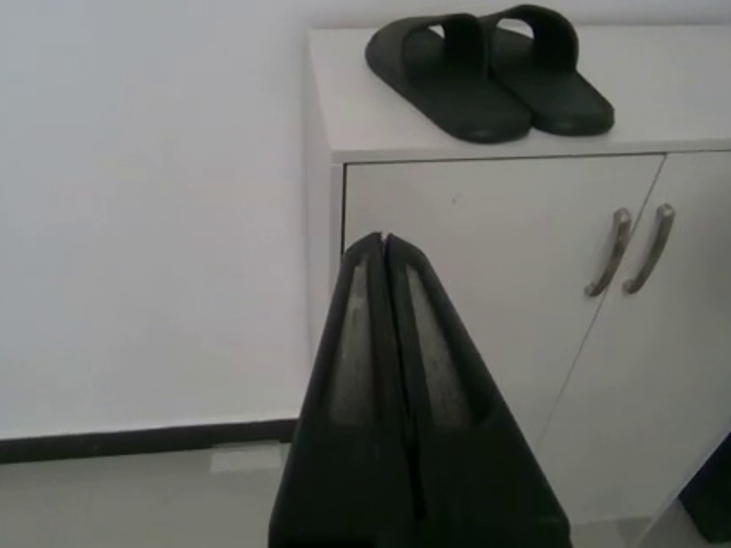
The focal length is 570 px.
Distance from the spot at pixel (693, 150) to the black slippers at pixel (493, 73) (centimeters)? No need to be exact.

Approx. 15 centimeters

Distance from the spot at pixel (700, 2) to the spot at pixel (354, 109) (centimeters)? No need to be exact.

Approx. 47 centimeters

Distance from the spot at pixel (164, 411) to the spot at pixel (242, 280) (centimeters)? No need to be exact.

Approx. 29 centimeters

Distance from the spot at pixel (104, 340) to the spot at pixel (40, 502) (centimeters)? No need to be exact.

Approx. 32 centimeters

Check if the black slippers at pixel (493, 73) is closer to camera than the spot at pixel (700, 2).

Yes

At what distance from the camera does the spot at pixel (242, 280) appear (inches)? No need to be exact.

Approx. 28 inches

